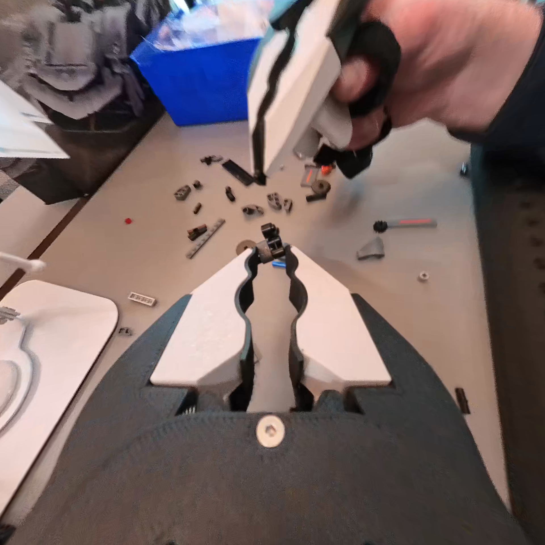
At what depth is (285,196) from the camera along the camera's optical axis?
28.9 cm

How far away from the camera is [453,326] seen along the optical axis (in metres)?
0.187

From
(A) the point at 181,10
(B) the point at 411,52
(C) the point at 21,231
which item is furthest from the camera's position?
(A) the point at 181,10

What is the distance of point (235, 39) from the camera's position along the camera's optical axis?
30.2 cm

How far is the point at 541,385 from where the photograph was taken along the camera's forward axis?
14.5 cm

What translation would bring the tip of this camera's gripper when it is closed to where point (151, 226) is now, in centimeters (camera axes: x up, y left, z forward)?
(4.5, 15.9, 14.9)

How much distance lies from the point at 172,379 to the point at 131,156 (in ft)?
1.490

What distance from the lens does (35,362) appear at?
0.739 feet

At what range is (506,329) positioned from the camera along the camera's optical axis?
168 mm

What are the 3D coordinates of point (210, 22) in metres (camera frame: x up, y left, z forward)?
(0.331, 0.082, 0.302)

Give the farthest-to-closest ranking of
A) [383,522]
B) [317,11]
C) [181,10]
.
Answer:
1. [181,10]
2. [317,11]
3. [383,522]

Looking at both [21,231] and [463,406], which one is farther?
[21,231]

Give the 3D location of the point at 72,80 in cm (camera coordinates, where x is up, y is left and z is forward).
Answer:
(25.9, 26.9, 30.8)

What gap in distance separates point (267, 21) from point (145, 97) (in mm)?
249

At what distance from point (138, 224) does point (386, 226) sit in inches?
12.05

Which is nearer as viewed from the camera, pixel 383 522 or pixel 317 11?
pixel 383 522

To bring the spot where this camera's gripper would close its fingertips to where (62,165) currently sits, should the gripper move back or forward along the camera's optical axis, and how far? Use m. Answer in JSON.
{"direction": "forward", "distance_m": 0.167}

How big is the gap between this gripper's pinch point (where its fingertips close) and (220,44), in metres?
0.319

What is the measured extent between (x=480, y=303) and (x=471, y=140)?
0.142 m

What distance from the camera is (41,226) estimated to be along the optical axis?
1.103 feet

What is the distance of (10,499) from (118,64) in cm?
52.8

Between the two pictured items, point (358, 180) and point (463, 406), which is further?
point (358, 180)

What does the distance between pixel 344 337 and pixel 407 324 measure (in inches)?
5.96

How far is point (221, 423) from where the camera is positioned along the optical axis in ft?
0.165

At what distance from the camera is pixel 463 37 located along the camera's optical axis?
14.3 centimetres

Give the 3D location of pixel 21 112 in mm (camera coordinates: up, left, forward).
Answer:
(130, 204, 186)

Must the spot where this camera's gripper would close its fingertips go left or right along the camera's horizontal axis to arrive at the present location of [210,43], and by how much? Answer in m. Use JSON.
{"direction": "left", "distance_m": 0.080}
